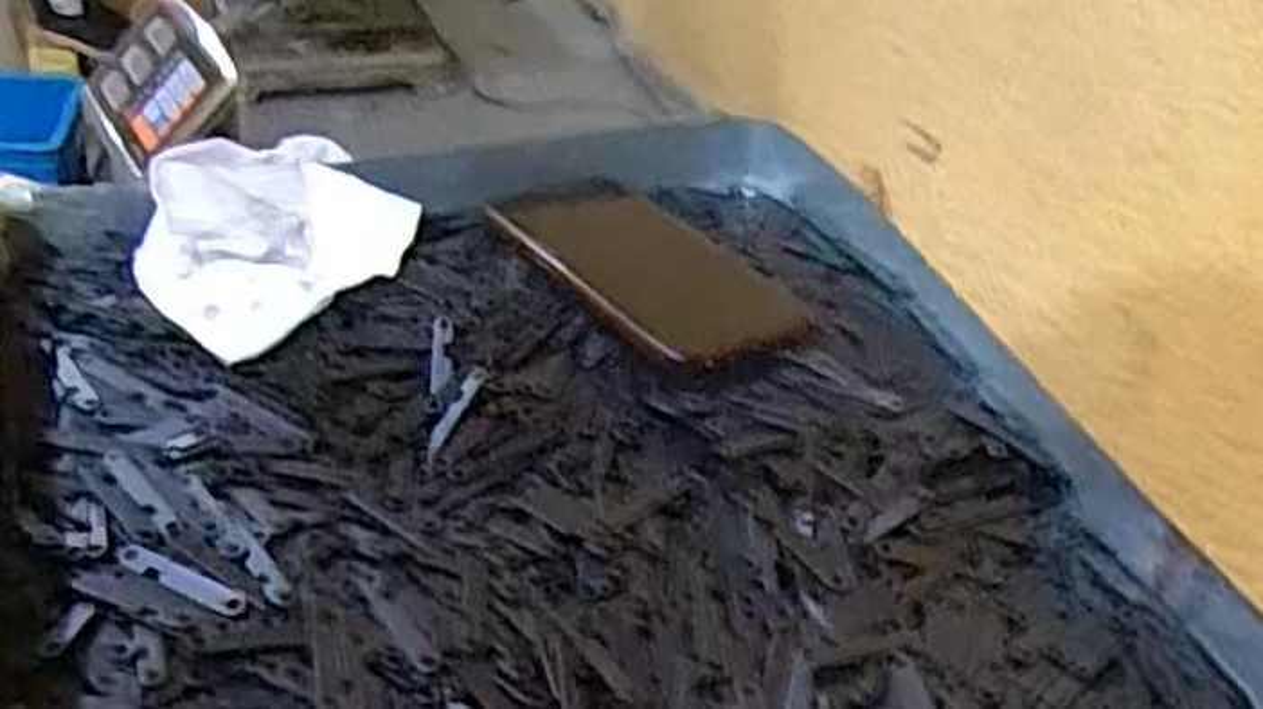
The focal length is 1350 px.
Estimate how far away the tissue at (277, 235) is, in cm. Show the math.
Opposite edges: (136, 250), (409, 250)
Real span ≈ 11.8 cm
Span in the image = 409 - 136 = 273 px
Depth = focal length × real span / span in the image = 1350 × 11.8 / 273 = 58.4 cm
